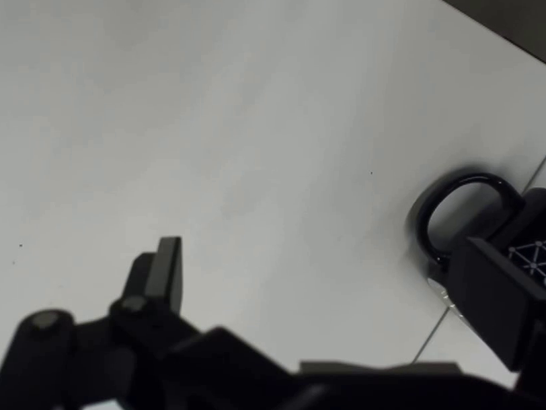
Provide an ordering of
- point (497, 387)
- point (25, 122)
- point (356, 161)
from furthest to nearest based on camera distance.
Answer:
1. point (356, 161)
2. point (25, 122)
3. point (497, 387)

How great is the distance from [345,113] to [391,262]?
12.3cm

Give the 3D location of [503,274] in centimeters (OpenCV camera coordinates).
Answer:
(6.2, 1.9, 14.1)

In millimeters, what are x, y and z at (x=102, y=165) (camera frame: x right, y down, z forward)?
(-123, -28, 345)

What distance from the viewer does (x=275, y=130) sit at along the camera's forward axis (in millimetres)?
359

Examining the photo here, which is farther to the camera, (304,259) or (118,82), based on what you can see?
(304,259)

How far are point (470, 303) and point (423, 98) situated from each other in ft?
0.804

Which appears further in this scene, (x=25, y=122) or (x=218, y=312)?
(x=218, y=312)

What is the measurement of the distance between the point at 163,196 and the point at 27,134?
4.11 inches

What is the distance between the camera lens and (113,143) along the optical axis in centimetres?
34.2

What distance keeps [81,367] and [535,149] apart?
0.382 m

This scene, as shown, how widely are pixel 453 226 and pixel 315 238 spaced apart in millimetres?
109

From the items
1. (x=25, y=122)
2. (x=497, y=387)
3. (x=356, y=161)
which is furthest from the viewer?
(x=356, y=161)

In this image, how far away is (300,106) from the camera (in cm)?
35.8

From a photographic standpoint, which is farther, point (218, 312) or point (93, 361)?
point (218, 312)

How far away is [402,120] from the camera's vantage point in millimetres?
373

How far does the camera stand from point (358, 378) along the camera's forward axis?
0.099 metres

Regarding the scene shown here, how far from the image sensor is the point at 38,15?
315 mm

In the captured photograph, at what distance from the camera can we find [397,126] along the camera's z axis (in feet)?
1.224

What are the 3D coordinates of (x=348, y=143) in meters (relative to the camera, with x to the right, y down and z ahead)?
(0.055, -0.045, 0.371)

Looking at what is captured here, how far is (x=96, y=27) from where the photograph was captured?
323mm

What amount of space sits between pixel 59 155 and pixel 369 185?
9.01 inches

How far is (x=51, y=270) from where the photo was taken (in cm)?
35.7
